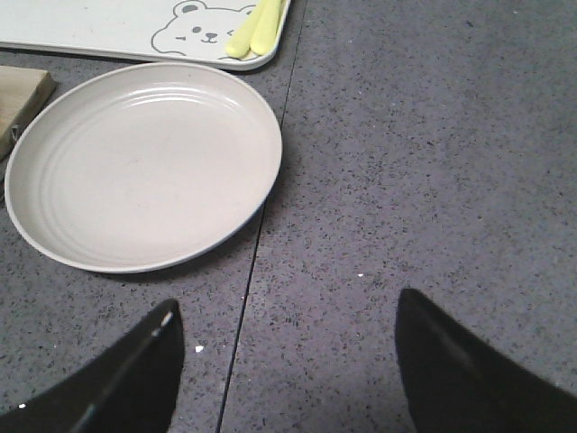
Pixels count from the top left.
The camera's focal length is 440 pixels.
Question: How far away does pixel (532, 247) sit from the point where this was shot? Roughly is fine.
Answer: 30 cm

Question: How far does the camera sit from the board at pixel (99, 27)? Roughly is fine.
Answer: 46 cm

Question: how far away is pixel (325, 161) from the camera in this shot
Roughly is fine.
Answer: 35 cm

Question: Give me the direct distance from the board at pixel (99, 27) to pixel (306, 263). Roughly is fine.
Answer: 34 cm

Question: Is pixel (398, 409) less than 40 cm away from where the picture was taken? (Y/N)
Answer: Y

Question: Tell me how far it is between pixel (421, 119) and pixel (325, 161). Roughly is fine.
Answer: 9 cm

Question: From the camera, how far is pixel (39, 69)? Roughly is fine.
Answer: 40 cm

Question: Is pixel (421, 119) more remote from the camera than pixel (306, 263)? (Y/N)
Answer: Y

